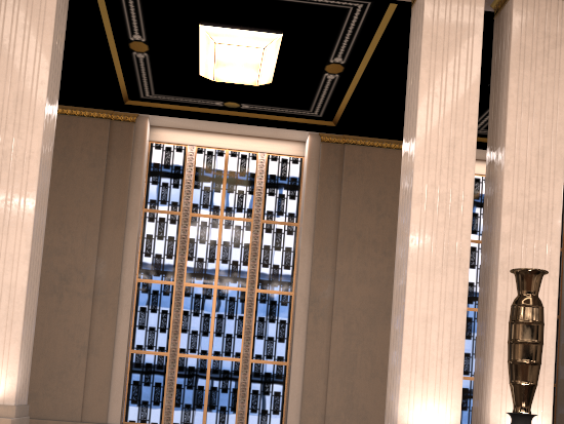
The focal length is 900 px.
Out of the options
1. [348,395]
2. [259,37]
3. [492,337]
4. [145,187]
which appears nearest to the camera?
[492,337]

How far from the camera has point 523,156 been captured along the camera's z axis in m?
10.3

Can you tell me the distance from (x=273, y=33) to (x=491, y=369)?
5835 millimetres

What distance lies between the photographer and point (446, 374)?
32.0ft

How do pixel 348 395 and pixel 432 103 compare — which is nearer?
pixel 432 103

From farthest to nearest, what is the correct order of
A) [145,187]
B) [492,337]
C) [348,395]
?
[145,187], [348,395], [492,337]

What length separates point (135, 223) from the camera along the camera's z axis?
16.6 metres

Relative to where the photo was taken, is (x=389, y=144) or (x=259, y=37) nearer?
(x=259, y=37)

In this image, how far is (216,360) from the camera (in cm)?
1680

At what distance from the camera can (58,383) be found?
15828 millimetres

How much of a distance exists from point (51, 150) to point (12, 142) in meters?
0.68

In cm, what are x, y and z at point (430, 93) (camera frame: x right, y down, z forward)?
(167, -131, 1036)

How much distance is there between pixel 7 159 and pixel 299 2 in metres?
4.49

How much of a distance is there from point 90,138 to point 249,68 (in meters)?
4.13

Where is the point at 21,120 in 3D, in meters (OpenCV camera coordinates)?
(-2.80, -0.96, 9.89)

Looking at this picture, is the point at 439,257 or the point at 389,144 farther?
the point at 389,144

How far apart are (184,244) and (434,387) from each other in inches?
329

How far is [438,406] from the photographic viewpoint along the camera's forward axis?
31.8 ft

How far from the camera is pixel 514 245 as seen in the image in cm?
1012

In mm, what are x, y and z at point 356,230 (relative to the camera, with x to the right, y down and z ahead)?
(1385, 352, 16862)

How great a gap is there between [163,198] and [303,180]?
8.82 feet

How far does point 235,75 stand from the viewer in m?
14.4

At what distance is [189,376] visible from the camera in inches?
658
